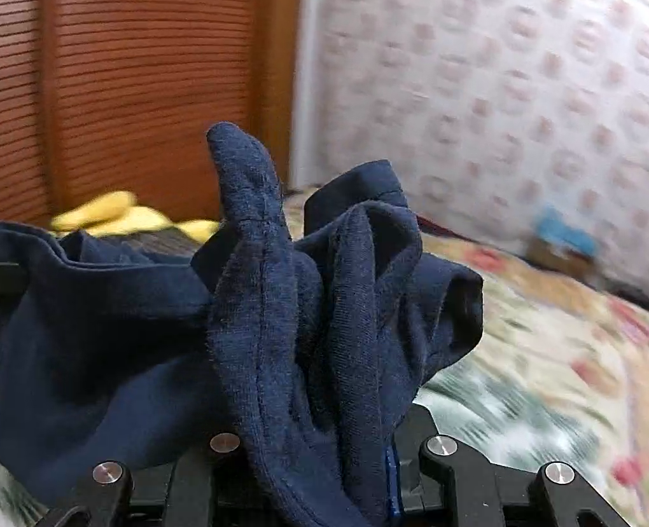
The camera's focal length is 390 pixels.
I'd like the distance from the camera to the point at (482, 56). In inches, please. 62 inches.
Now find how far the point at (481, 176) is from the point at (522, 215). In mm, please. 283 millimetres.
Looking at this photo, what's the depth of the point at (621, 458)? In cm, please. 55 centimetres.
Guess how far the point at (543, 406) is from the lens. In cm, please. 68 centimetres.
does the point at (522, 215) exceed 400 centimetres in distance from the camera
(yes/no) No.
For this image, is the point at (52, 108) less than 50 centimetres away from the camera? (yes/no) No.
